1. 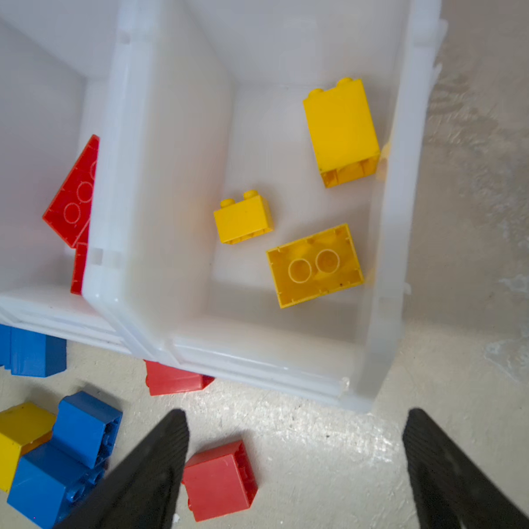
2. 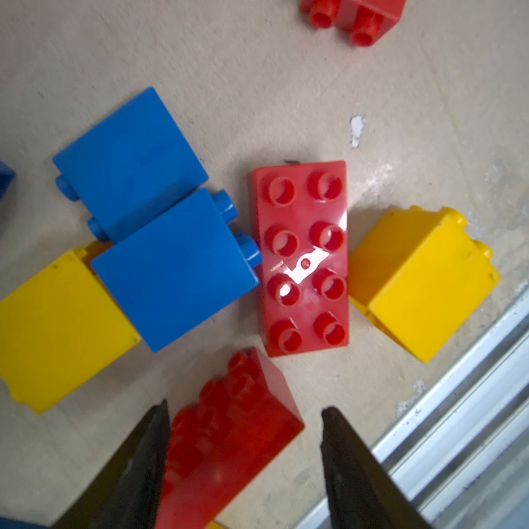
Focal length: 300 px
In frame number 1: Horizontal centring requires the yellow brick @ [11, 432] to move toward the right.
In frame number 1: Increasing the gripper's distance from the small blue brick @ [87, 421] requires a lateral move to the right.
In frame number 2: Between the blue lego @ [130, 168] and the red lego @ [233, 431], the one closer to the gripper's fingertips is the red lego.
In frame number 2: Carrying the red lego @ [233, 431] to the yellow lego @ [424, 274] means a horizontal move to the right in the frame.
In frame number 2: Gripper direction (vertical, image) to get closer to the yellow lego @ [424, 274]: up.
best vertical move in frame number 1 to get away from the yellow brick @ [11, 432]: up
